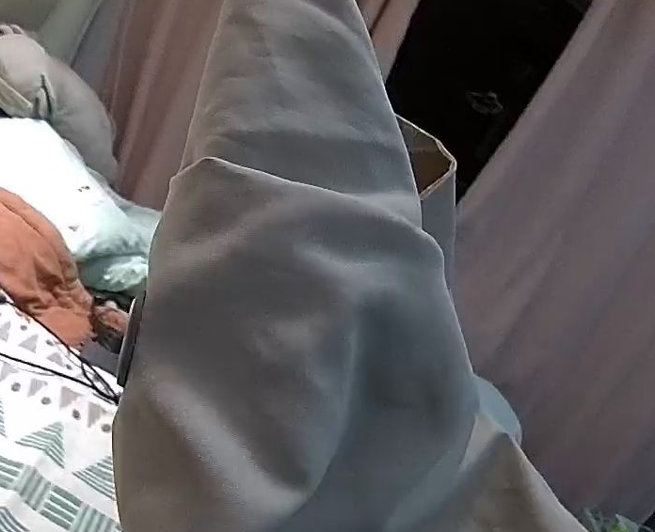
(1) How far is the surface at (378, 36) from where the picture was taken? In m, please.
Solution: 1.475 m or so.
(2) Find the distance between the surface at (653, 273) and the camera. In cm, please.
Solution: Close to 166.2 cm.
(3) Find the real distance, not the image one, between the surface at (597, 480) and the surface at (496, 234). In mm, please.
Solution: I get 935 mm.
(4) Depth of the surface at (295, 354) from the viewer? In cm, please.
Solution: About 10.1 cm.
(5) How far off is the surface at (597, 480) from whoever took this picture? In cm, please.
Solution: Close to 178.4 cm.
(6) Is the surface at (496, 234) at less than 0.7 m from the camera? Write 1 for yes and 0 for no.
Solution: 0
